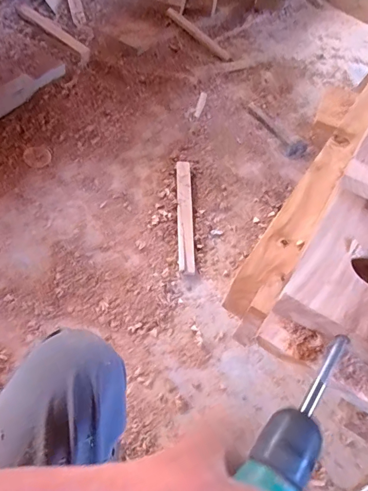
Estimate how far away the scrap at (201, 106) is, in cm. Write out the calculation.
Edges: (205, 91), (196, 118)
Physical size ≈ 11.7 cm
Apparent size = √((205 - 196)² + (118 - 91)²) = 28 px
Focal length ≈ 400 px
Distance = focal length × physical size / apparent size = 400 × 11.7 / 28 = 167.1 cm
